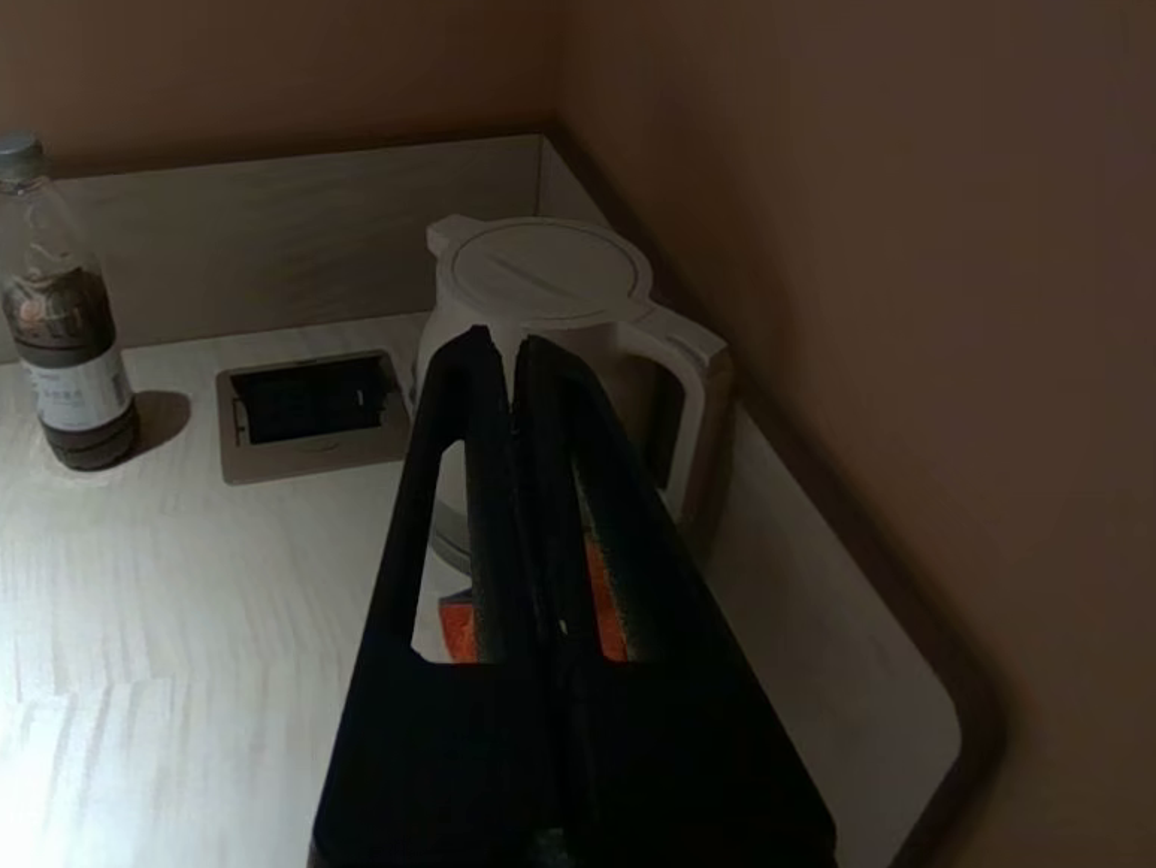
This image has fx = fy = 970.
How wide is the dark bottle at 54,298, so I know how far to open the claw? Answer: approximately 60 mm
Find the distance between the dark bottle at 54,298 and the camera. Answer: approximately 587 mm
